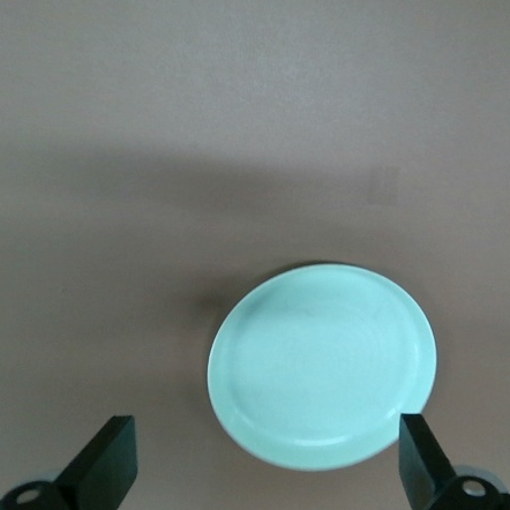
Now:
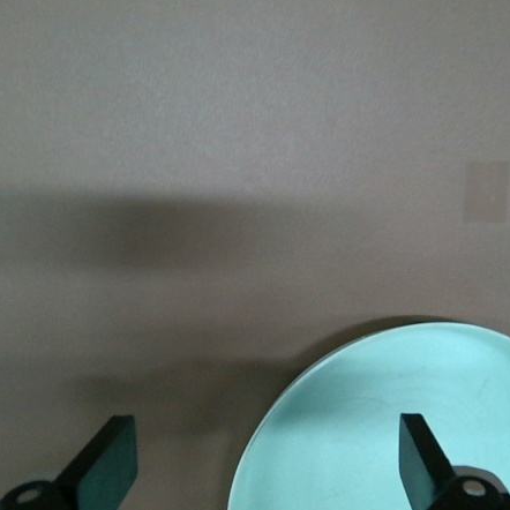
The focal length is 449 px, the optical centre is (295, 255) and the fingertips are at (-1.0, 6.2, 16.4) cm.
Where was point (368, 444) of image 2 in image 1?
[300, 338]
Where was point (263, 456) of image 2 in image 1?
[231, 337]
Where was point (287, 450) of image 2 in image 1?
[246, 336]
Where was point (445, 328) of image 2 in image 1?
[352, 269]
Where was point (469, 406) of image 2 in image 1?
[368, 323]
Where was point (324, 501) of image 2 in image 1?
[271, 372]
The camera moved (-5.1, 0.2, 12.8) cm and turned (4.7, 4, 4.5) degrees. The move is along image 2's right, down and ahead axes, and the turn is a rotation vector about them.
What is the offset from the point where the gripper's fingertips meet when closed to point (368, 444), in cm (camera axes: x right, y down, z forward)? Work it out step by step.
In image 1: (300, 338)
Lens distortion: small
Corrected for the turn = (300, 338) rotated by (-4.7, -4, -4.5) degrees = (277, 377)
Parallax in x = 277 − 368 = -91 px
Pixels from centre = 277 − 295 = -18 px
Depth = (focal length × move right − pixels from centre × move ahead) / parallax = (449 × (-5.1) − (-18) × 12.8) / (-91) = (-2289.9 − (-230.4)) / (-91) = -2059.5 / (-91) = 22.6 cm
Right of the camera = (x − centre x) × depth / focal length = (368 − 295) × 22.6 / 449 = 3.7 cm
Down from the camera = (y − centre y) × depth / focal length = (444 − 255) × 22.6 / 449 = 9.5 cm
From the fingertips = (right, down, depth) − fingertips = (3.7, 9.5, 22.6) − (-1.0, 6.2, 16.4) = (4.7, 3.3, 6.2) cm
Would the fingertips close on that exact spot? no
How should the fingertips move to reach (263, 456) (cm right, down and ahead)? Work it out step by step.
In image 1: (231, 337)
Lens distortion: small
Corrected for the turn = (231, 337) rotated by (-4.7, -4, -4.5) degrees = (205, 383)
Parallax in y = 383 − 456 = -73 px
Pixels from centre = 383 − 255 = 128 px
Depth = (focal length × move down − pixels from centre × move ahead) / parallax = (449 × 0.2 − 128 × 12.8) / (-73) = (89.8 − 1638.4) / (-73) = -1548.6 / (-73) = 21.2 cm
Right of the camera = (x − centre x) × depth / focal length = (263 − 295) × 21.2 / 449 = -1.5 cm
Down from the camera = (y − centre y) × depth / focal length = (456 − 255) × 21.2 / 449 = 9.5 cm
From the fingertips = (right, down, depth) − fingertips = (-1.5, 9.5, 21.2) − (-1.0, 6.2, 16.4) = (-0.5, 3.3, 4.8) cm
Would the fingertips close on that exact spot? no
